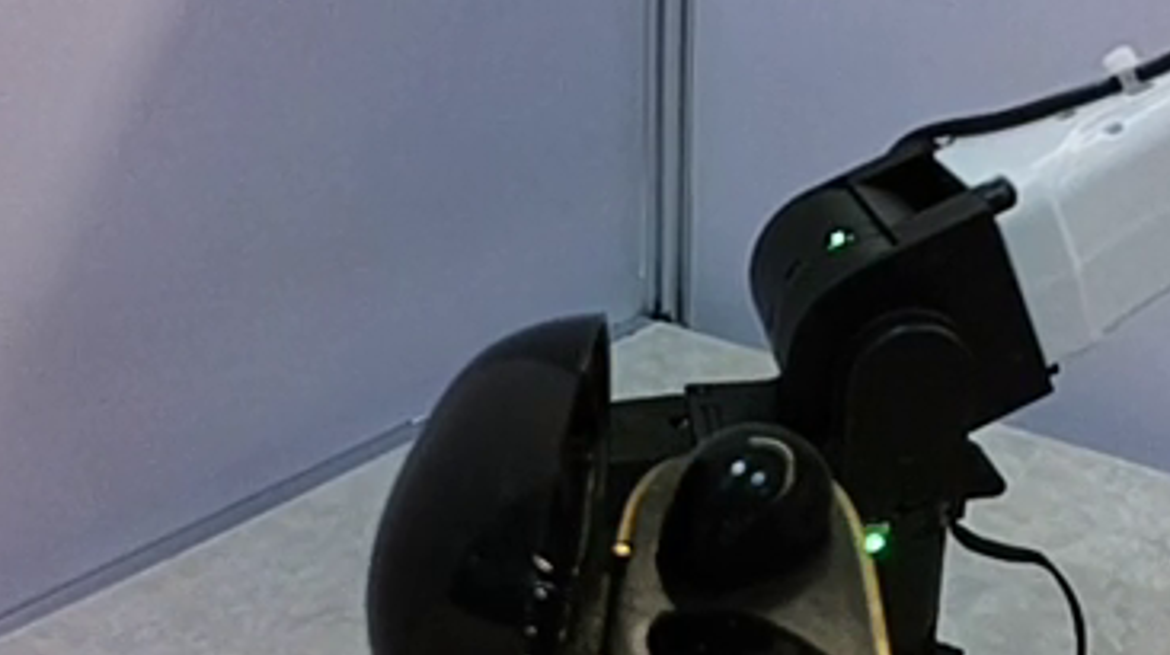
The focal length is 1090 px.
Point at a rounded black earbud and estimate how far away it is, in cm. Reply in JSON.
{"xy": [749, 519], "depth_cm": 8.9}
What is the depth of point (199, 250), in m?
0.605
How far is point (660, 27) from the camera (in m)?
0.926
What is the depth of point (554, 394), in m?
0.088
